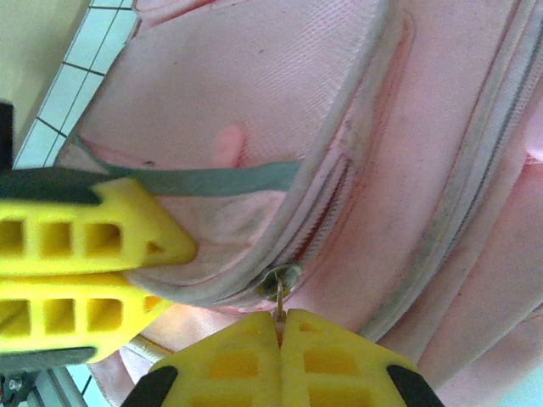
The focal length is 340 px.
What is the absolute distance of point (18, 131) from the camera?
1.898ft

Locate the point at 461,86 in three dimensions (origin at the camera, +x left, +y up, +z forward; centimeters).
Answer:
(-6.1, 3.9, 10.6)

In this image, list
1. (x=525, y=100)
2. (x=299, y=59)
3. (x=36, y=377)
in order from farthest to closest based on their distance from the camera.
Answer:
(x=36, y=377) → (x=299, y=59) → (x=525, y=100)

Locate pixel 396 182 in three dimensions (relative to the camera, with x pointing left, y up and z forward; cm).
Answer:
(-4.1, 0.8, 10.9)

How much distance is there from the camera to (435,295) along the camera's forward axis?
0.347ft

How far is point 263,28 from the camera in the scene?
140 millimetres

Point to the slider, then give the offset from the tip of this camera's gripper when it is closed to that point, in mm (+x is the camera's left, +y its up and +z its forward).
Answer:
(282, 277), offset (-1, 14, 3)

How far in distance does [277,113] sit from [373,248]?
0.191ft

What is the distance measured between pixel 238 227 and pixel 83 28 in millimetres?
600

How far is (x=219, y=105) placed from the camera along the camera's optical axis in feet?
0.458

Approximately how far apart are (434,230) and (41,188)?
0.113 meters

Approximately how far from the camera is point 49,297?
0.094 meters

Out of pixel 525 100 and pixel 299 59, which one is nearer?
pixel 525 100

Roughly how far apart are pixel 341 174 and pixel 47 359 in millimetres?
103

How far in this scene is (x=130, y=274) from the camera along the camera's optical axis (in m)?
0.104

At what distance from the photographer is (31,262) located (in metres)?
0.089

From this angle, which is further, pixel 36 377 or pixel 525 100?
pixel 36 377

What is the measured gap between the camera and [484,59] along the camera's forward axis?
0.342 ft
